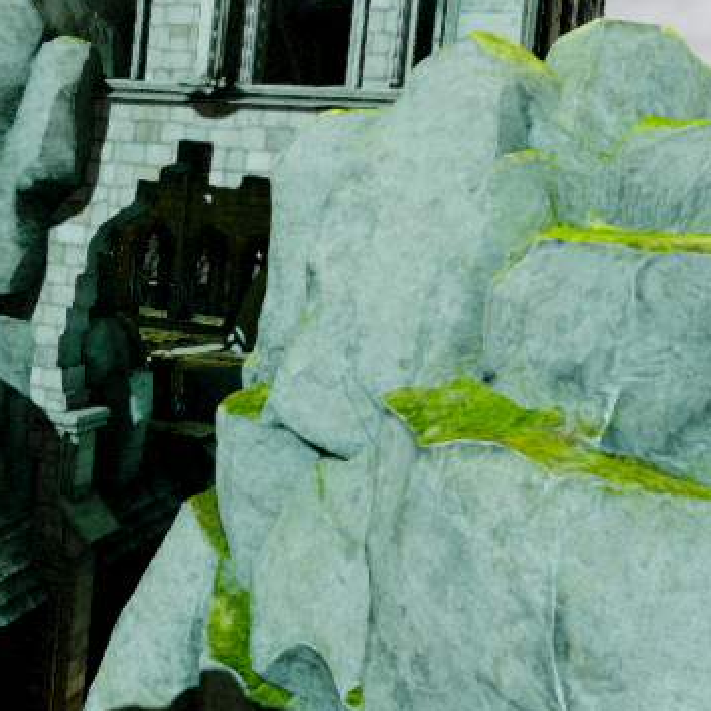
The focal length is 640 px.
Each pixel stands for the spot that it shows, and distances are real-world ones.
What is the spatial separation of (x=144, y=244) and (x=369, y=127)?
2925 centimetres

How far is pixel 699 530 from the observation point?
284 centimetres

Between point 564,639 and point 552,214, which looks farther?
point 552,214

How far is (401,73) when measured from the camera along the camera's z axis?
10.5 metres

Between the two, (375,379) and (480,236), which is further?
(375,379)

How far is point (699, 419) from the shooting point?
11.0ft

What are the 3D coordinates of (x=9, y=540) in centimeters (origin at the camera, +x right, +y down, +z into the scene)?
(-665, 348, 1413)

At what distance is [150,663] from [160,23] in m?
11.0

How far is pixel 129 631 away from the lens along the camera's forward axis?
22.0ft

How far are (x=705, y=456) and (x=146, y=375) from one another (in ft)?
45.4

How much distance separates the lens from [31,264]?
13.2 metres

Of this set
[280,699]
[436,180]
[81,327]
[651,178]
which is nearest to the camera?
[651,178]

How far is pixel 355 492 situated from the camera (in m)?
5.18

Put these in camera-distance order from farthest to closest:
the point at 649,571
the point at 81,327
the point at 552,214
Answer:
the point at 81,327 → the point at 552,214 → the point at 649,571

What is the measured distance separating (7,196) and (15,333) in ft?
8.90

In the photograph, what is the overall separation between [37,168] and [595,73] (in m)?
10.8

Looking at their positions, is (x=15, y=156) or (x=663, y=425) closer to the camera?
(x=663, y=425)

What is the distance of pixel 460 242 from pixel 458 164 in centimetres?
66

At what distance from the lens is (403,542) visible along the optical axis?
3736mm

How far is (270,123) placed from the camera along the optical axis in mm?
11359

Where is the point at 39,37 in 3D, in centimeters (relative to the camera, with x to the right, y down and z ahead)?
(-576, -592, 1194)

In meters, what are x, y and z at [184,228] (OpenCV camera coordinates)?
(-7.91, -6.17, 31.04)

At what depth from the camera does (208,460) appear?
18.3m
